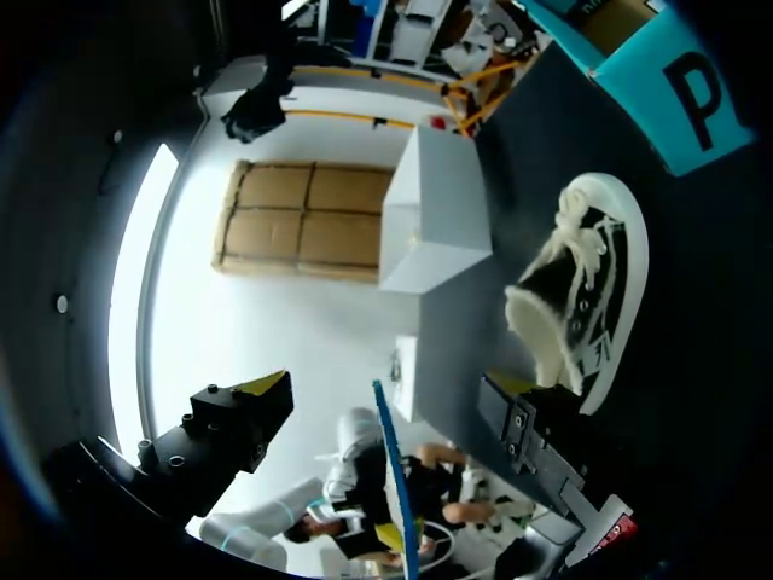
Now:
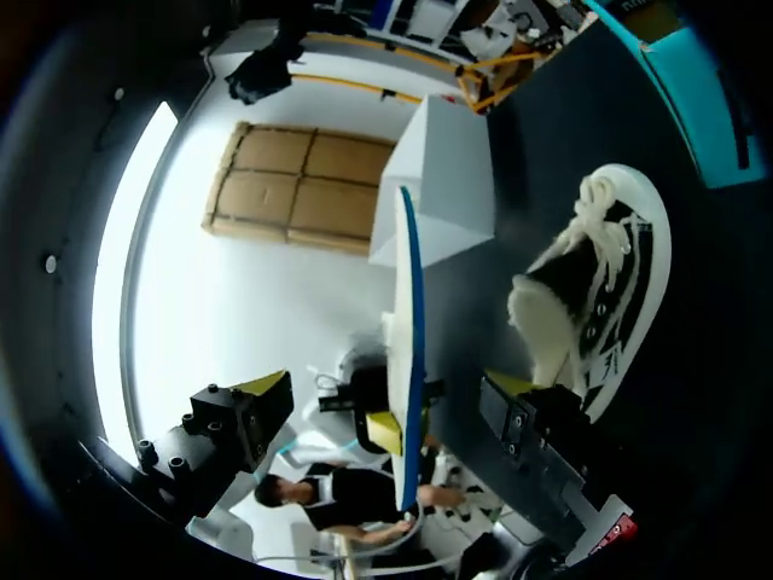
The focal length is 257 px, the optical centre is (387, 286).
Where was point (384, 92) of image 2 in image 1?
[375, 120]
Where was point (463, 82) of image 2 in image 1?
[449, 101]
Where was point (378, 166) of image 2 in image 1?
[379, 194]
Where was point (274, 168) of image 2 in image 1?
[278, 204]
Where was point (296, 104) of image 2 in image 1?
[292, 140]
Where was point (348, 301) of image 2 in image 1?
[362, 328]
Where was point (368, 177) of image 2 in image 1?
[370, 205]
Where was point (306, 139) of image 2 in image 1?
[305, 173]
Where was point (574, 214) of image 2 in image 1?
[555, 225]
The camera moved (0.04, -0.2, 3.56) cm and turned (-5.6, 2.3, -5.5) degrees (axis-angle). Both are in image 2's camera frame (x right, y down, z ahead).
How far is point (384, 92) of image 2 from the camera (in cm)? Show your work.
Match in image 1: (375, 120)
Lens distortion: too large to triangulate
Depth ≈ 113.4 cm
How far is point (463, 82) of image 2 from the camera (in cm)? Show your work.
Match in image 1: (449, 101)
Lens distortion: too large to triangulate
Depth ≈ 143.2 cm
